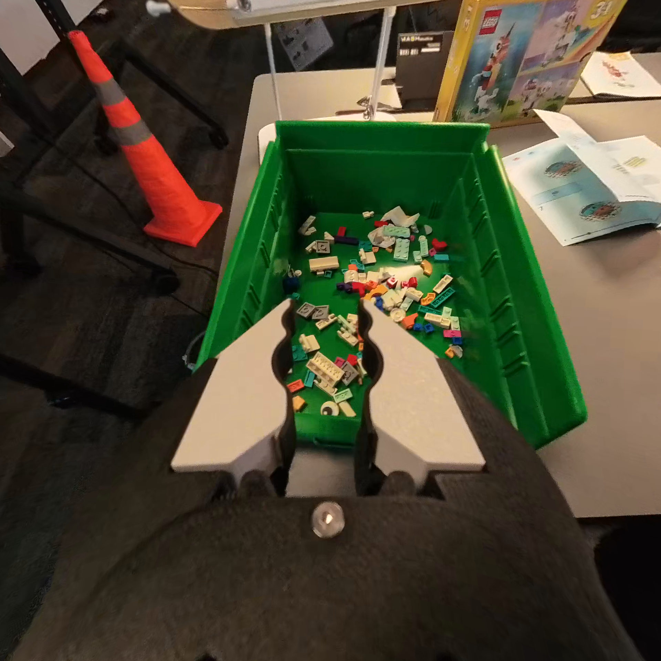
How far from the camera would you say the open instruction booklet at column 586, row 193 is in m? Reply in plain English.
Looks like 0.348 m.
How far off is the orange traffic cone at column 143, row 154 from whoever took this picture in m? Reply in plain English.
The orange traffic cone at column 143, row 154 sits about 1.097 m away.
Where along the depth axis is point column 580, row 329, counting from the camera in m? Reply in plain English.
About 0.278 m from the camera.
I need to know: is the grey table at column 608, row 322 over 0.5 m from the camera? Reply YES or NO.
NO
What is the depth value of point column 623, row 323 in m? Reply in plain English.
0.279 m or so.
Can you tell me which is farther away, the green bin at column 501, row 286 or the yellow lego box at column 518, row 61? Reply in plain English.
The yellow lego box, it's more distant.
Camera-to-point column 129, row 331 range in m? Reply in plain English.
The depth is 1.146 m.
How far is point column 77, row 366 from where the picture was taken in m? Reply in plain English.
Depth: 1.079 m.
